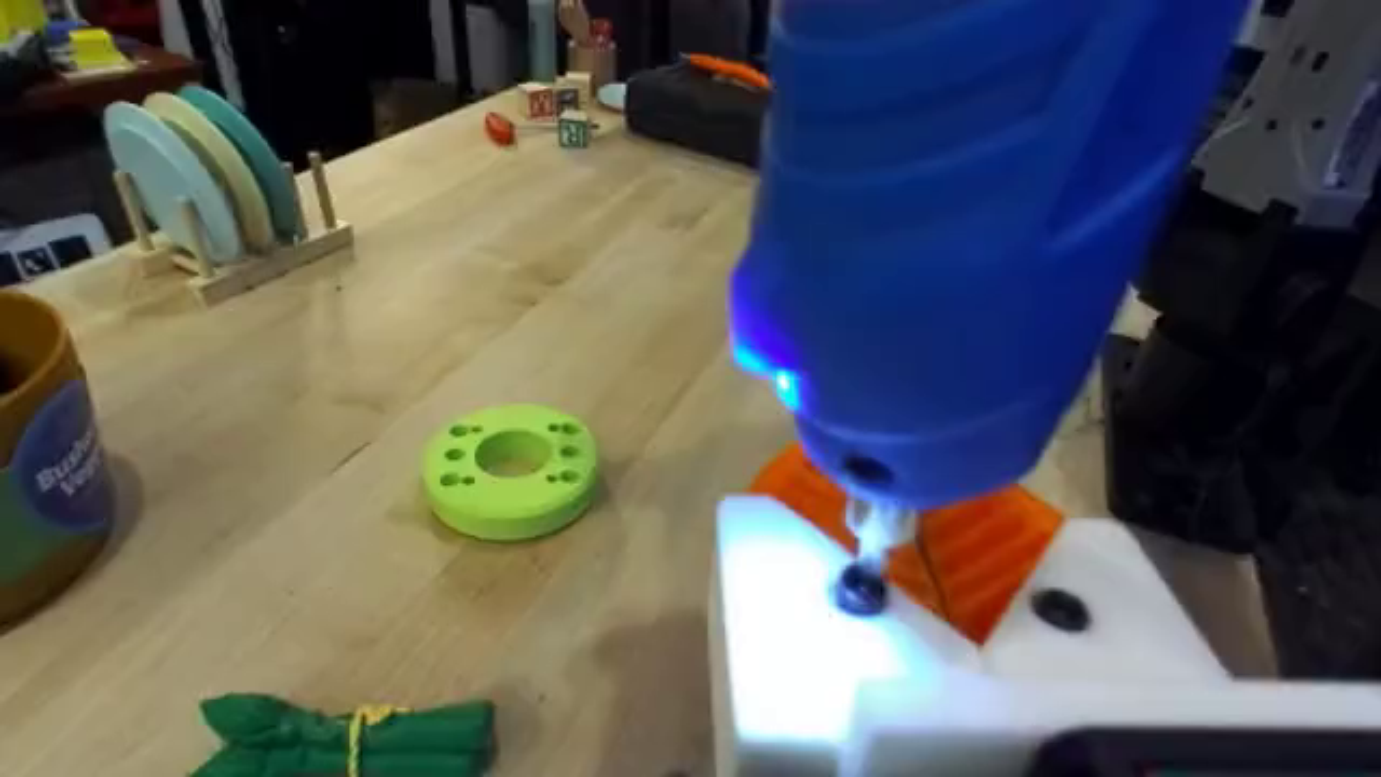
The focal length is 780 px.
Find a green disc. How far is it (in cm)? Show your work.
Location: (510, 462)
Endpoints: (424, 473), (596, 473)
Size in the image = 596 - 424 = 172 px
Actual size ≈ 8.4 cm
Depth = focal length × actual size / size in the image = 780 × 8.4 / 172 = 38.1 cm
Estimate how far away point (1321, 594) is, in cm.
130.4
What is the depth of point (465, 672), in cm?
31.9
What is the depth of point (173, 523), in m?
0.37
